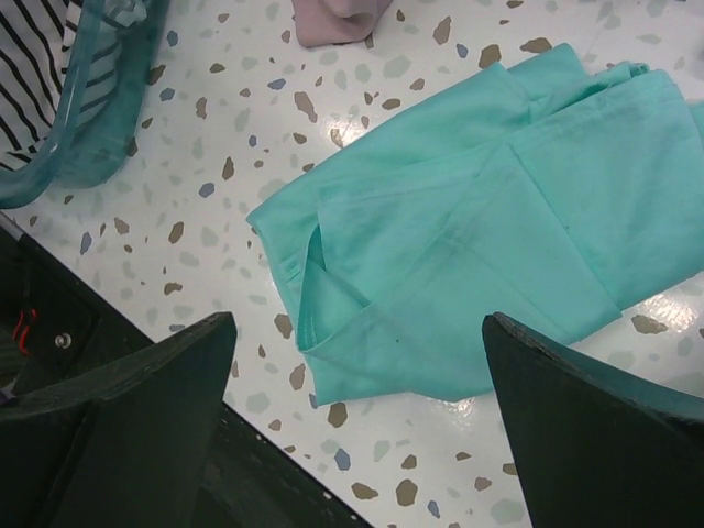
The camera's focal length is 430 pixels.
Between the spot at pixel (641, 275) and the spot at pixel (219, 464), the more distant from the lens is the spot at pixel (219, 464).
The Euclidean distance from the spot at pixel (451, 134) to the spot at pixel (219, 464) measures thirty centimetres.
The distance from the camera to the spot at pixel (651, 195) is twenty-three centimetres.
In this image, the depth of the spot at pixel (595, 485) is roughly eight centimetres.
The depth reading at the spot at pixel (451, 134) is twenty-nine centimetres.
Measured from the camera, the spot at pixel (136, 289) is thirty-eight centimetres away.
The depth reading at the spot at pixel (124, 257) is thirty-eight centimetres.
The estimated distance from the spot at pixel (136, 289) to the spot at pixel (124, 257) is three centimetres.
